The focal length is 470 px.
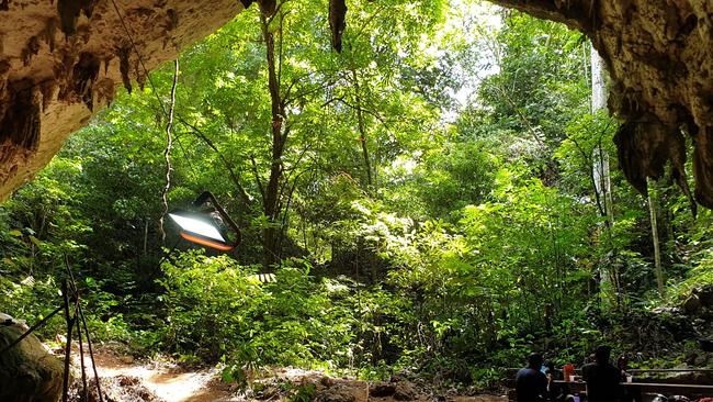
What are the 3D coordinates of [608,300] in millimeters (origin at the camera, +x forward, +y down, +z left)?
(9469, 2010, -5097)

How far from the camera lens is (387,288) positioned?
575 inches

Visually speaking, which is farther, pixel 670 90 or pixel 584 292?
pixel 584 292

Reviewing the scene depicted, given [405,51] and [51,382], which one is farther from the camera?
[405,51]

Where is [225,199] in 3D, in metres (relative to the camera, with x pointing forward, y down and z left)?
(15.91, -0.06, 4.46)

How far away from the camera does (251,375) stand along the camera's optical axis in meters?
7.64

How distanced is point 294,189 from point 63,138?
780 centimetres

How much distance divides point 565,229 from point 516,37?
4361mm

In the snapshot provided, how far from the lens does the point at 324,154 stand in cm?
1262

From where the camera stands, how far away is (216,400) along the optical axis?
6895 mm

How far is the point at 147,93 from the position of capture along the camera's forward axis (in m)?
10.2

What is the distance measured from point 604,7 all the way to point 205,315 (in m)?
7.94

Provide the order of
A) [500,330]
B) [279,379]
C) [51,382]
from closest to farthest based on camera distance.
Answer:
[51,382]
[279,379]
[500,330]

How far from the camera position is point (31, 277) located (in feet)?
30.6

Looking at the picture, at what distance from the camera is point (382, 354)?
42.2 feet

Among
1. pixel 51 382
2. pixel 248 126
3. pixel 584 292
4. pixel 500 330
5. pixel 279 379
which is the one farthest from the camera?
pixel 248 126

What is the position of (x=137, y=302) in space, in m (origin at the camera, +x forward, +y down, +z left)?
(12.60, 2.73, 5.90)

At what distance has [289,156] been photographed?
12.1 meters

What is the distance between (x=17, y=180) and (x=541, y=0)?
626cm

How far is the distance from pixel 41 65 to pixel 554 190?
8.69 m

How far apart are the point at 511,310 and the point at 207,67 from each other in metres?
9.19

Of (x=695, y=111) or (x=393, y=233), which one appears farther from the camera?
(x=393, y=233)

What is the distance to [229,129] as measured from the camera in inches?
515
